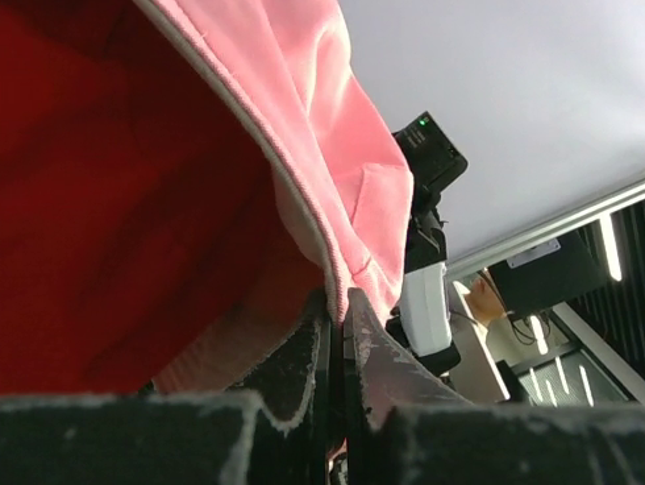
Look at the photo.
The depth of the spot at pixel <550, 388> is 6299 mm.
From the camera's viewpoint, the closer of the spot at pixel <431, 179> and the spot at pixel <319, 310> is the spot at pixel <319, 310>.
In this image, the spot at pixel <573, 365> is behind the spot at pixel <492, 202> by roughly 5236 mm.
Between the spot at pixel <321, 314> and the spot at pixel <387, 374>, the lens is nearest to the spot at pixel <387, 374>.
The estimated distance from the spot at pixel <573, 365> to the spot at pixel <319, 310> is 6975 mm.
The Euclidean distance from the spot at pixel <431, 179> to the spot at pixel <492, 202> measures 516 mm.
